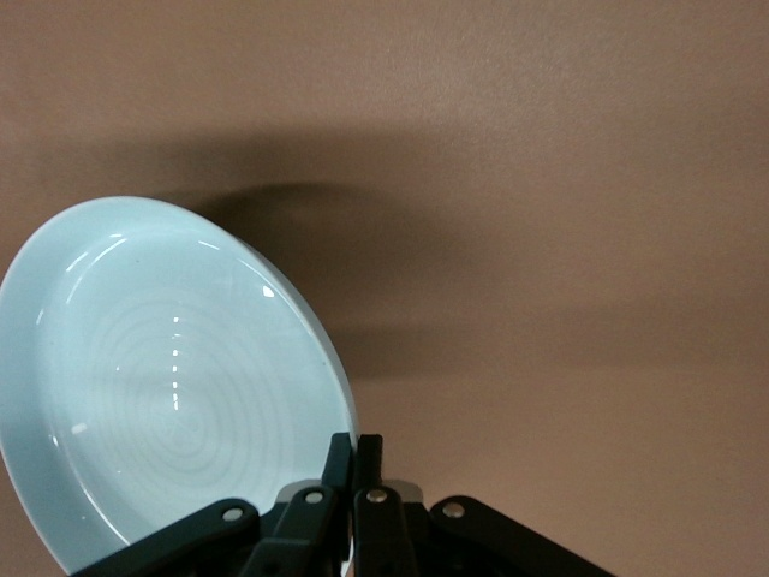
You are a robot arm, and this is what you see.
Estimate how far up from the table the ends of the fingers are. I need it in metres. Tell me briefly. I'd estimate 0.082 metres.
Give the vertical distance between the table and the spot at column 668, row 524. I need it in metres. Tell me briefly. It's 0.000 metres up.
